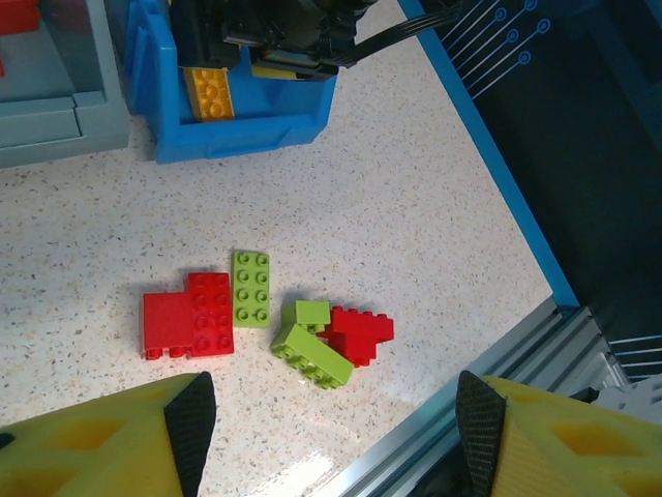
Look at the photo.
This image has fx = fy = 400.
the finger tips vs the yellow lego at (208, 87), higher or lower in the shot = lower
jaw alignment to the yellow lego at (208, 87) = 0.12 metres to the left, then 0.04 metres up
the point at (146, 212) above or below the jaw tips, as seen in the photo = above
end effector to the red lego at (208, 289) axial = 0.19 metres
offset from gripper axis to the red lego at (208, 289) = 0.10 metres to the left, then 0.10 metres down
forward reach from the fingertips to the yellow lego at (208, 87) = 0.31 metres
